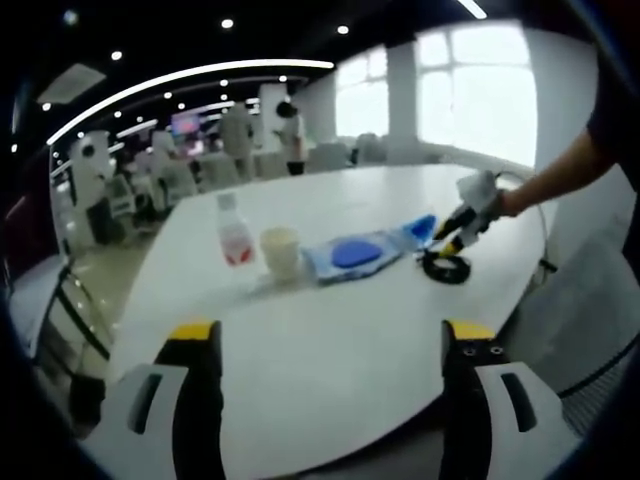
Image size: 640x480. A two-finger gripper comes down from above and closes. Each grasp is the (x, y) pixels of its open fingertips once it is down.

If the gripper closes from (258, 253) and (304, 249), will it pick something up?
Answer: Yes

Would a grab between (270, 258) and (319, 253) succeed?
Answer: No

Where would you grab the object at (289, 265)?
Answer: [[257, 254], [304, 247]]

